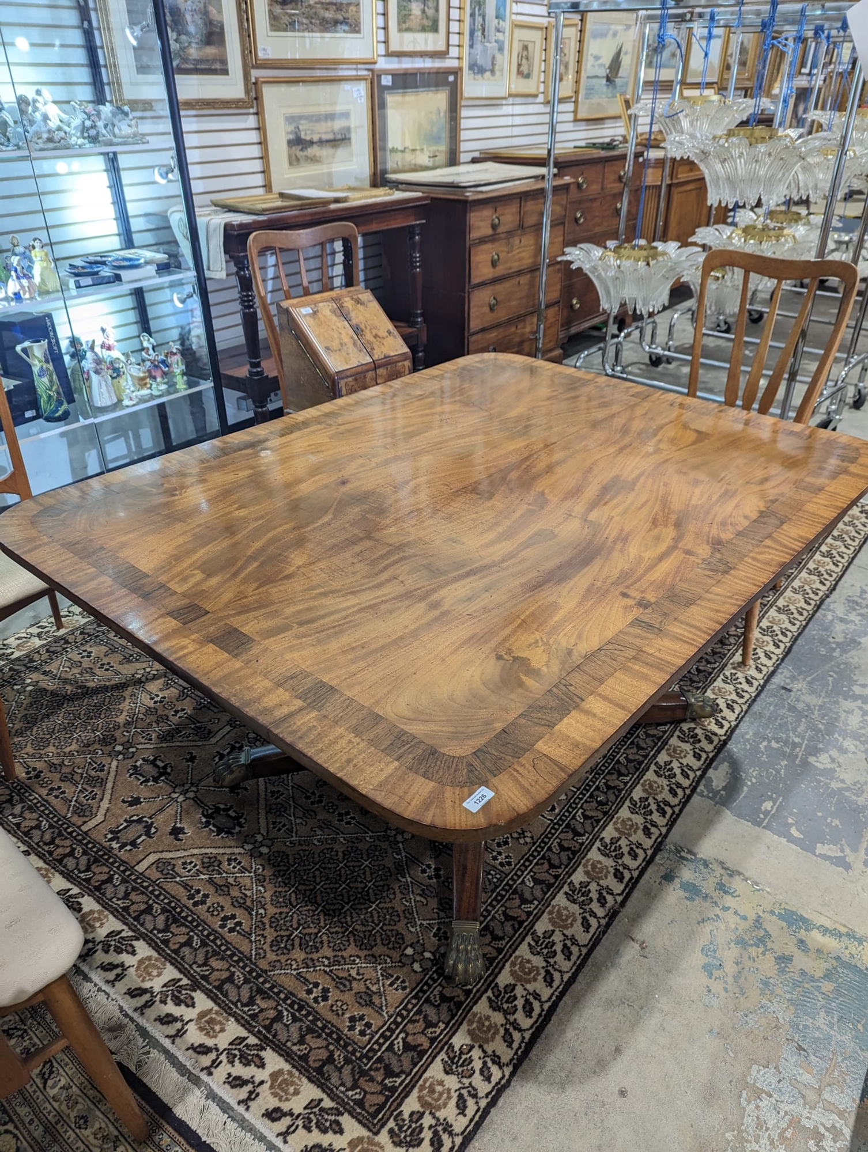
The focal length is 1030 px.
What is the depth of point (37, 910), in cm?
169.0
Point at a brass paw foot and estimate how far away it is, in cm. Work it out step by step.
Position in the image: (246, 765)
Opposite edges: (213, 779), (280, 751)
Apparent size = sqrt((280 - 213)^2 + (779 - 751)^2) = 73 px
Real size ≈ 16.5 cm
Depth = focal length * real size / apparent size = 1030 * 16.5 / 73 = 232.8 cm
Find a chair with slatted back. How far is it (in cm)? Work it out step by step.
Position in the image: (763, 344)
Opposite edges: (742, 662), (780, 258)
Apparent size = sqrt((780 - 742)^2 + (662 - 258)^2) = 406 px
Real size ≈ 100.1 cm
Depth = focal length * real size / apparent size = 1030 * 100.1 / 406 = 253.9 cm
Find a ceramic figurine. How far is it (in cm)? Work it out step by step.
Position in the image: (44, 380)
Opposite edges: (30, 340), (59, 421)
Apparent size = sqrt((59 - 30)^2 + (421 - 340)^2) = 86 px
Real size ≈ 27.5 cm
Depth = focal length * real size / apparent size = 1030 * 27.5 / 86 = 329.4 cm
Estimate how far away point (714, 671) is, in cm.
268.6
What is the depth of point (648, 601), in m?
1.797
